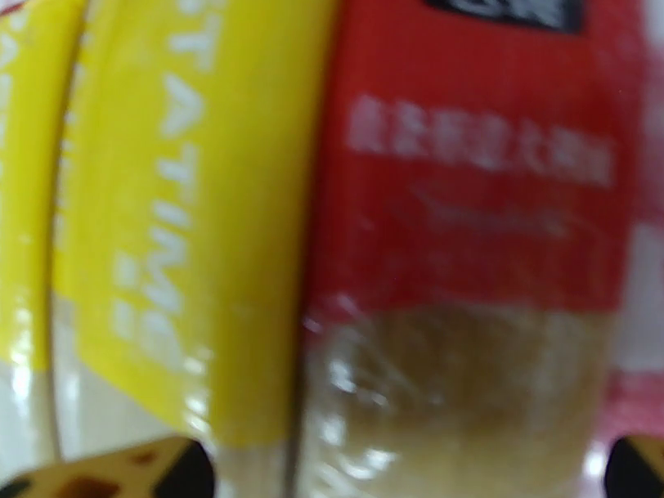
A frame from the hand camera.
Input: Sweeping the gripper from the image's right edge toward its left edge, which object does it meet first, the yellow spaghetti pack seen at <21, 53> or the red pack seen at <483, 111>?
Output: The red pack.
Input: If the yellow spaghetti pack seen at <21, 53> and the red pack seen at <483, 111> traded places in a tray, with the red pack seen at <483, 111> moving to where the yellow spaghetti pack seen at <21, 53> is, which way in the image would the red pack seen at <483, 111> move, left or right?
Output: Left.
